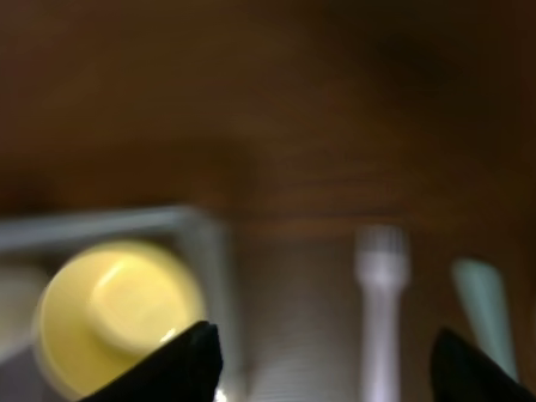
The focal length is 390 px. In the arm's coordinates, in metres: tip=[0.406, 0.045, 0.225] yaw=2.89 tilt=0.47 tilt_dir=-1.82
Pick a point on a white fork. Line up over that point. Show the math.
White fork: at (381, 241)
Going straight down, the gripper lands at: (321, 265)
Gap right in the picture ≈ 0.051 m
Gap up in the picture ≈ 0.022 m
Picture right, in the arm's axes = (cos(yaw), sin(yaw)) = (cos(2.89), sin(2.89)) = (-0.969, 0.249)
Picture up, in the arm's axes = (-sin(yaw), cos(yaw)) = (-0.249, -0.969)
Move = gap right × picture right + gap up × picture up = 0.051 × (-0.969, 0.249) + 0.022 × (-0.249, -0.969) = (-0.055, -0.009) m
New position = tip + move = (0.406, 0.045) + (-0.055, -0.009) = (0.351, 0.036) m
Distance to move = √((-0.055)² + (-0.009)²) = 0.056 m
Lined up to begin with (within 0.02 m)? 0.056 ≥ 0.02, so no
